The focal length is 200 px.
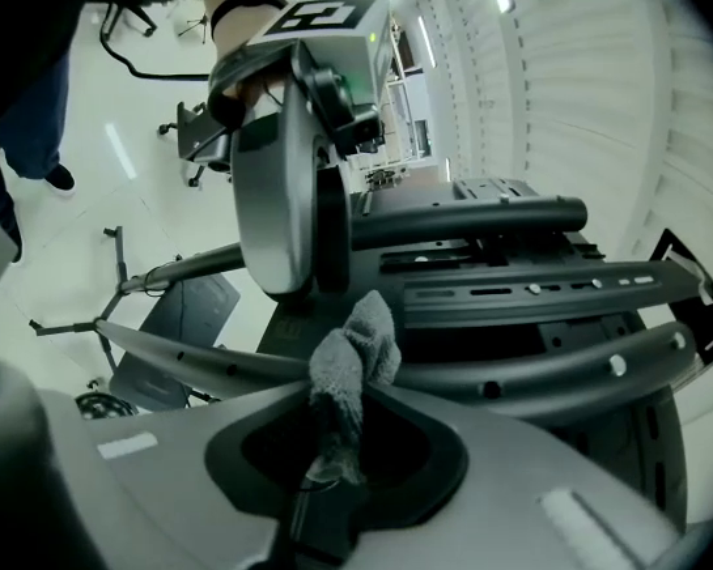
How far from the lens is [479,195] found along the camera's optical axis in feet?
1.08

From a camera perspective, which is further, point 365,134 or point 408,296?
point 408,296

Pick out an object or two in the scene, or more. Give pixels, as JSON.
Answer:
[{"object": "grey cloth", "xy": [351, 348]}]

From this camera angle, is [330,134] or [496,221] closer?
[330,134]

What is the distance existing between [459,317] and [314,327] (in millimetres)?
195

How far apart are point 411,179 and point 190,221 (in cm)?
520.8

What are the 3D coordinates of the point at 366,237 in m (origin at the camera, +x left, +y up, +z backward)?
(-0.014, 0.064, -0.260)

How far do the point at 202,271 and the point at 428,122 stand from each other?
572.6 cm

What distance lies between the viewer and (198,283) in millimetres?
515

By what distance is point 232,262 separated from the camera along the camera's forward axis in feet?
1.06

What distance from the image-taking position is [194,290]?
502mm

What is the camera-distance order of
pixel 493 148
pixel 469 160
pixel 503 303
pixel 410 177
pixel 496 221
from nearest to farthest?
pixel 503 303 < pixel 496 221 < pixel 493 148 < pixel 469 160 < pixel 410 177

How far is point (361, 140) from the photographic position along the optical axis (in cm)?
12.6

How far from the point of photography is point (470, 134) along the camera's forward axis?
2.92 metres

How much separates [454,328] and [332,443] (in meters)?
0.14

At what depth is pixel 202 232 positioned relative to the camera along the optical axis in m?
1.07

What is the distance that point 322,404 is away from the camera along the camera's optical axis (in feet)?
0.26

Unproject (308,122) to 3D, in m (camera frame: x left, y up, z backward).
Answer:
(0.022, 0.076, -0.075)
